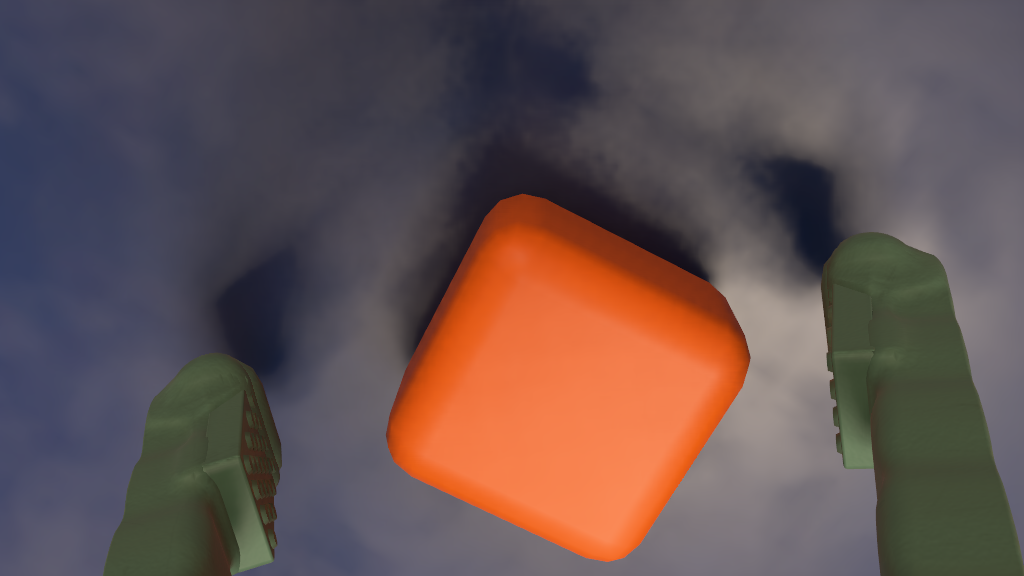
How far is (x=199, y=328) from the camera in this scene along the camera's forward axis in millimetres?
194

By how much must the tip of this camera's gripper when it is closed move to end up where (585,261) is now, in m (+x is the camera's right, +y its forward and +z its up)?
(0.007, -0.019, 0.016)

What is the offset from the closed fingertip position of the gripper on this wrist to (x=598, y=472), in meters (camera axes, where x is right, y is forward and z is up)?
(0.009, -0.011, -0.018)

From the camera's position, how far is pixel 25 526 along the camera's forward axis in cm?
21.1

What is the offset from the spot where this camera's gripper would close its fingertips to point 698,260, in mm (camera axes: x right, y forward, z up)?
(30, 13, 17)

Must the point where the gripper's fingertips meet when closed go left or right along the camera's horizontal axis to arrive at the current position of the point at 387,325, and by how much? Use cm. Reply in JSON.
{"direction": "left", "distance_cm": 3.0}

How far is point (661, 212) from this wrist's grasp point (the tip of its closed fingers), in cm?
3.6

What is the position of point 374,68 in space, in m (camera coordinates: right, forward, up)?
(-0.025, 0.177, 0.040)

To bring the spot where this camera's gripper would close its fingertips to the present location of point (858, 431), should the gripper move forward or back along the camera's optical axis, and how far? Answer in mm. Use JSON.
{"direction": "back", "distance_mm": 41}

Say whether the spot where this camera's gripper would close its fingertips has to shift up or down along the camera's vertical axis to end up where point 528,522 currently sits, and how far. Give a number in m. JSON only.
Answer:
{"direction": "down", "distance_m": 0.028}

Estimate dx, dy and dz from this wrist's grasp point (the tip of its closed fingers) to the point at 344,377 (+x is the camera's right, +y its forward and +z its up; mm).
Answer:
(-39, 23, -6)

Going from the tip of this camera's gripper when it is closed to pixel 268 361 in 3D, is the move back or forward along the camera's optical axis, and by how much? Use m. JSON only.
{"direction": "forward", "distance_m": 0.023}

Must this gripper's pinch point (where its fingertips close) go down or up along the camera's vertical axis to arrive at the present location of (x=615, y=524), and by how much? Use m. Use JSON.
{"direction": "down", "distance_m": 0.028}

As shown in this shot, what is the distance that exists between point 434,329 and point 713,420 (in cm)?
4.8

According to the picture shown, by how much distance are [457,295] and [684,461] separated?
47 mm

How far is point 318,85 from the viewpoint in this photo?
0.178 m

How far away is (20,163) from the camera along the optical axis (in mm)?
185

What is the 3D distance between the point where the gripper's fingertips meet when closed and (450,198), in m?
0.035

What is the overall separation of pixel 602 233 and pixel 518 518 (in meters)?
0.051

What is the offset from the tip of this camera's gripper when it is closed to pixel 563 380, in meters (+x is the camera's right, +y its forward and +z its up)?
(0.003, -0.016, -0.003)
